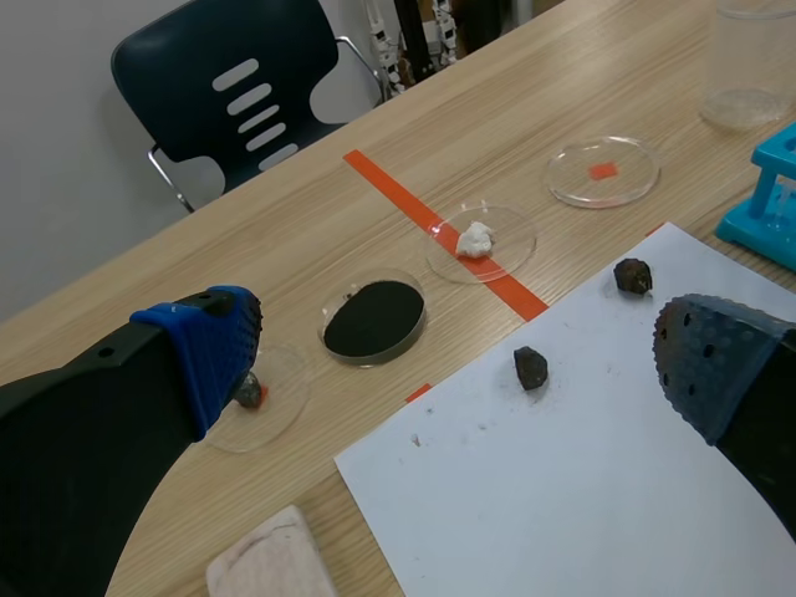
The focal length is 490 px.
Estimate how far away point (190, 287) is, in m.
0.487
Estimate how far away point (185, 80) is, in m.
0.968
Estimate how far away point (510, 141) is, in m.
0.496
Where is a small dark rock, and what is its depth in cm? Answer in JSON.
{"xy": [531, 366], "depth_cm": 30.5}
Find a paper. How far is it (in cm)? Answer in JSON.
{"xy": [578, 491], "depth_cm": 26.8}
